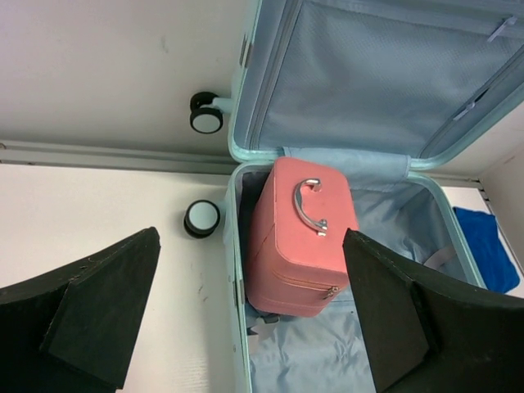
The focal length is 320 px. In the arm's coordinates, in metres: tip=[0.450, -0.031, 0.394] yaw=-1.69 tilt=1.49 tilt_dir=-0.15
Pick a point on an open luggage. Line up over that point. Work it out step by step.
Open luggage: pixel (368, 82)
Where the gripper would land: (179, 359)
Offset right in the picture ≈ 0.185 m
Offset up in the picture ≈ 0.309 m
Picture right, in the arm's axes = (cos(yaw), sin(yaw)) = (cos(-1.69), sin(-1.69)) = (-0.119, -0.993)
Picture up, in the arm's axes = (-sin(yaw), cos(yaw)) = (0.993, -0.119)
Move = offset right × picture right + offset up × picture up = 0.185 × (-0.119, -0.993) + 0.309 × (0.993, -0.119) = (0.285, -0.220) m
New position = tip + move = (0.450, -0.031) + (0.285, -0.220) = (0.735, -0.251) m
Distance to move = √(0.285² + (-0.220)²) = 0.360 m
Already lined up (within 0.02 m)? 0.360 ≥ 0.02, so no
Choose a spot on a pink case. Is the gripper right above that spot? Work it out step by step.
Pink case: pixel (303, 246)
Where the gripper would land: (179, 359)
Offset right in the picture ≈ 0.116 m
Offset up in the picture ≈ 0.105 m
Picture right, in the arm's axes = (cos(yaw), sin(yaw)) = (cos(-1.69), sin(-1.69)) = (-0.119, -0.993)
Picture up, in the arm's axes = (-sin(yaw), cos(yaw)) = (0.993, -0.119)
Move = offset right × picture right + offset up × picture up = 0.116 × (-0.119, -0.993) + 0.105 × (0.993, -0.119) = (0.090, -0.128) m
New position = tip + move = (0.450, -0.031) + (0.090, -0.128) = (0.540, -0.159) m
Distance to move = √(0.090² + (-0.128)²) = 0.156 m
Lined up (within 0.02 m)? 0.156 ≥ 0.02, so no
